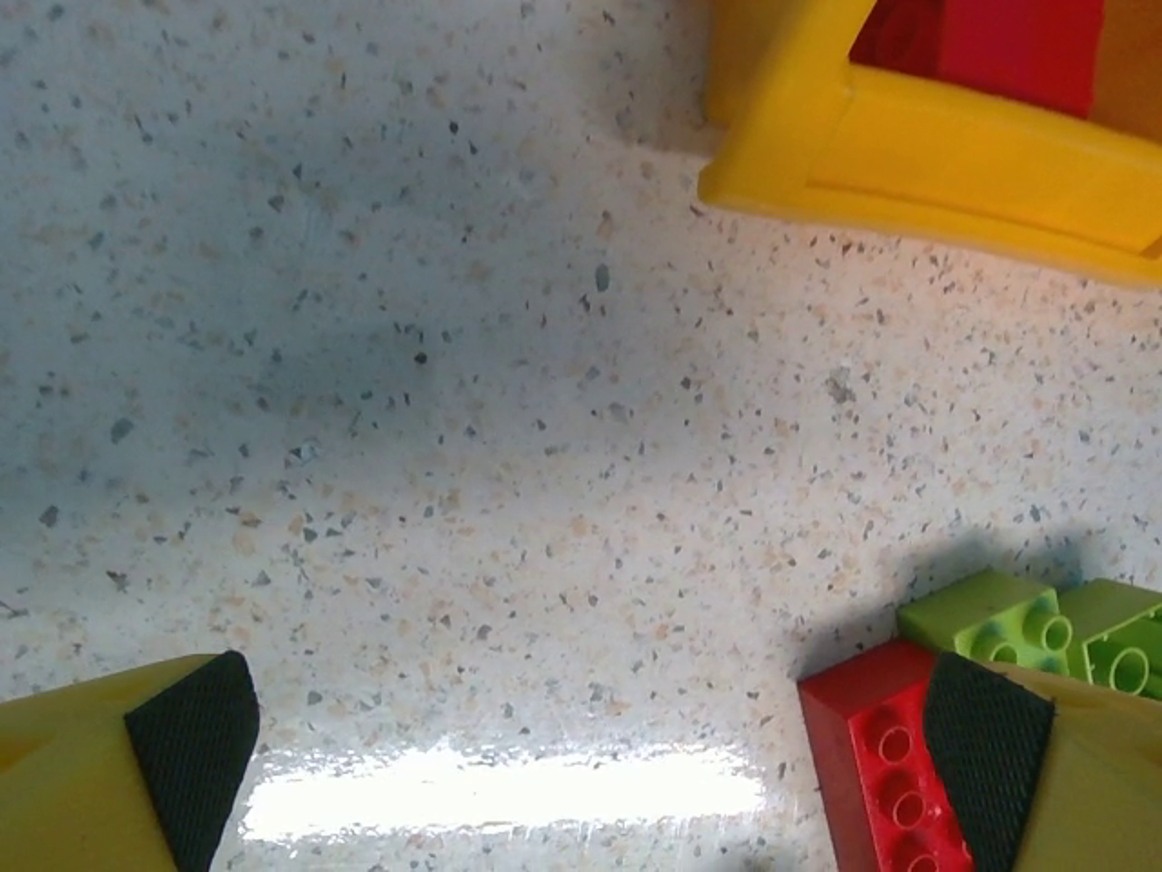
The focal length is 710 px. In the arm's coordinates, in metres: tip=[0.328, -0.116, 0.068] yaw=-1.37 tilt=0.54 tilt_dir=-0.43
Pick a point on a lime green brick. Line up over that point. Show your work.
Lime green brick: at (994, 616)
Going straight down, the gripper lands at: (501, 588)
Offset right in the picture ≈ 0.111 m
Offset up in the picture ≈ -0.010 m
Picture right, in the arm's axes = (cos(yaw), sin(yaw)) = (cos(-1.37), sin(-1.37)) = (0.199, -0.980)
Picture up, in the arm's axes = (-sin(yaw), cos(yaw)) = (0.980, 0.199)
Move = offset right × picture right + offset up × picture up = 0.111 × (0.199, -0.980) + (-0.010) × (0.980, 0.199) = (0.012, -0.111) m
Target = tip + move = (0.328, -0.116) + (0.012, -0.111) = (0.340, -0.227) m
Length of the move = √(0.012² + (-0.111)²) = 0.112 m
Already lined up (within 0.02 m)? 0.112 ≥ 0.02, so no
